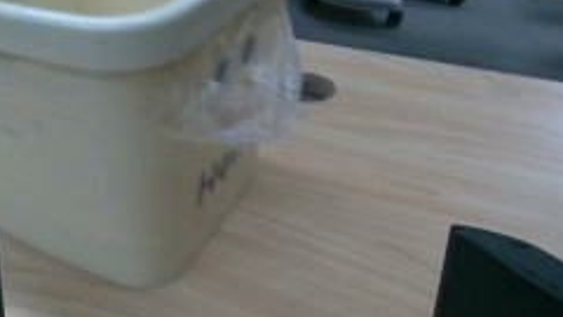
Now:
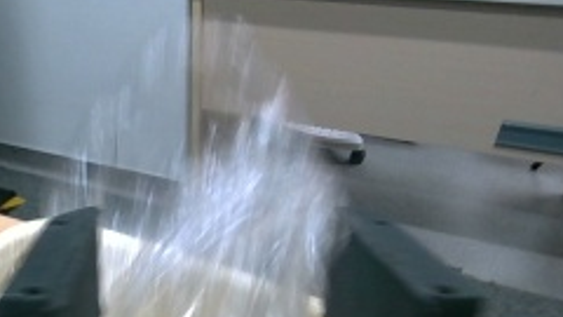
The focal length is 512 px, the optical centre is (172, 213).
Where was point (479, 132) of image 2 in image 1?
out of view
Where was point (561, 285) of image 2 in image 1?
out of view
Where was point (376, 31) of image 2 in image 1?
out of view
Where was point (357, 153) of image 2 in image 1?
[394, 15]
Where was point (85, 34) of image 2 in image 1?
out of view
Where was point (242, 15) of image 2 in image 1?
out of view
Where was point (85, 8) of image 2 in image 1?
out of view
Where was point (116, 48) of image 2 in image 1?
out of view
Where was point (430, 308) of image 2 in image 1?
on the gripper
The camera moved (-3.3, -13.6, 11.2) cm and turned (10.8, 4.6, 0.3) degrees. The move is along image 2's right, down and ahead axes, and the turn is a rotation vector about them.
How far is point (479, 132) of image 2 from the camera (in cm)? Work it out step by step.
Same point in image 1: out of view, so can't triangulate
Estimated depth ≈ 121.0 cm
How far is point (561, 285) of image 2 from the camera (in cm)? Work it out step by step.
Same point in image 1: out of view, so can't triangulate
Estimated depth ≈ 130.4 cm
